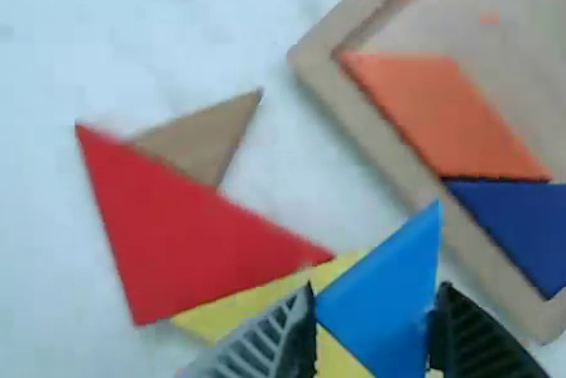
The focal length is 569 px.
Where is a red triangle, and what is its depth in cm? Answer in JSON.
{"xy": [168, 218], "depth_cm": 18.3}
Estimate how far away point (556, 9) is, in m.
0.180
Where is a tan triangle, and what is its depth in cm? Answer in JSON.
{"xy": [206, 136], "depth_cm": 18.5}
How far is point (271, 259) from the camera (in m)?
0.180
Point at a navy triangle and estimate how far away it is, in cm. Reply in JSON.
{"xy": [555, 227], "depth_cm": 17.5}
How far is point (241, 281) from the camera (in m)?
0.181
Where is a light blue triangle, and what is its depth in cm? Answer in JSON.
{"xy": [384, 283], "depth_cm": 11.3}
